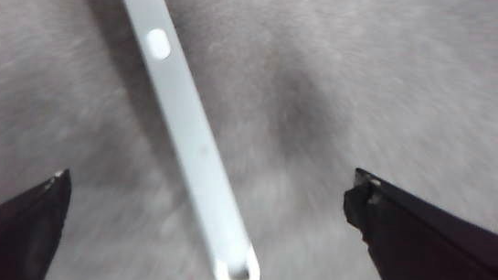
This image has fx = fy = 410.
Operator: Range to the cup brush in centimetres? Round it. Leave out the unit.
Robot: 20
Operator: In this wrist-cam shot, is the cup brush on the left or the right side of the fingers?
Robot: left
